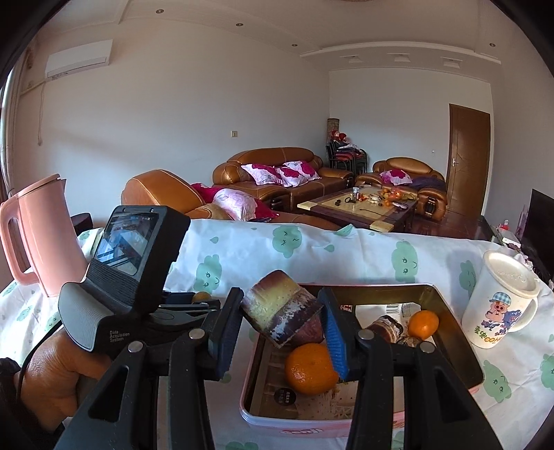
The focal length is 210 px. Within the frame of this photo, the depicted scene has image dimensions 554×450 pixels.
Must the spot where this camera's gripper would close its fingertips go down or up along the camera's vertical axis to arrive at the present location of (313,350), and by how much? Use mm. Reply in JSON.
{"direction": "down", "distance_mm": 56}

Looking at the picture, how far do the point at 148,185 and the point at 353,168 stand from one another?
11.378 feet

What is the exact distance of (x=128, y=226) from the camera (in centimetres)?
13.2

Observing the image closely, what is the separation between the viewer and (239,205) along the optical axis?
4.414ft

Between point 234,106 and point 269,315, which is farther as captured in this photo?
point 234,106

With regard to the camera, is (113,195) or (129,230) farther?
(113,195)

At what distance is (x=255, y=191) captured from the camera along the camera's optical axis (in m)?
2.088

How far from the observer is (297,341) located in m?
0.175

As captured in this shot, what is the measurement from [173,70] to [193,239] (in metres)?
2.623

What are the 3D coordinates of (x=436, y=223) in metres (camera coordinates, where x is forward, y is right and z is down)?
(2.572, 2.377, -0.234)

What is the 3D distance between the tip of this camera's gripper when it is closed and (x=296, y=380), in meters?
0.077

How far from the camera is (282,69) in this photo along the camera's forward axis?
2.776m

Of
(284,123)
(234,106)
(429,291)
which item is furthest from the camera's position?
(284,123)

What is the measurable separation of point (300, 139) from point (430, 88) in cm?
290.3

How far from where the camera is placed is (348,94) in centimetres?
357.0

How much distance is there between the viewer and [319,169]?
342.2cm

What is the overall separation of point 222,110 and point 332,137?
240.4 cm

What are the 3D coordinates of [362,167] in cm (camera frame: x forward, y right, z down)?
(383.9, 165.2, -141.4)

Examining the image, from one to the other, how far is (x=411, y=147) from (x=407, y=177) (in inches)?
36.51

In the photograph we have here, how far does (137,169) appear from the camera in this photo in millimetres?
1836

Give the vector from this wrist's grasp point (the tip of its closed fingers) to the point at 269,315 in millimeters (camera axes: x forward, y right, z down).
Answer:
(-37, -6, -1)

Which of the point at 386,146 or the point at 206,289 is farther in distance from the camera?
the point at 386,146

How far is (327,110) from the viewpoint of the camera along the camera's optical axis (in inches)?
154.22

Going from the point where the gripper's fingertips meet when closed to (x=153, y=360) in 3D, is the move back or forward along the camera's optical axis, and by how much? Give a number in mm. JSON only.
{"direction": "back", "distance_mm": 70}

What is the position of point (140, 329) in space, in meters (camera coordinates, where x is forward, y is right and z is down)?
(0.105, -0.088, 0.058)

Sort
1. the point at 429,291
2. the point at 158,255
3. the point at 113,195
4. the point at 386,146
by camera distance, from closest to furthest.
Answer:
1. the point at 158,255
2. the point at 429,291
3. the point at 113,195
4. the point at 386,146

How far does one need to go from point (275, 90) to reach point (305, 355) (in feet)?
12.034
